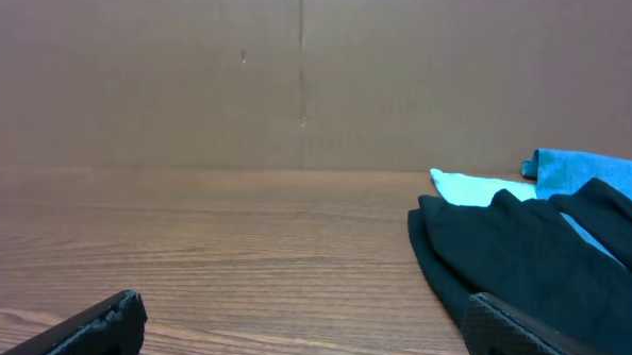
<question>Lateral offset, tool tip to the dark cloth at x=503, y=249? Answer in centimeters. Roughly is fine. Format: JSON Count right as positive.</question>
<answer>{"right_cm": 21}</answer>
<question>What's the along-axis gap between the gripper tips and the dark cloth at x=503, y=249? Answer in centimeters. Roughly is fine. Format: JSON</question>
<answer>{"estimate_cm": 23}</answer>
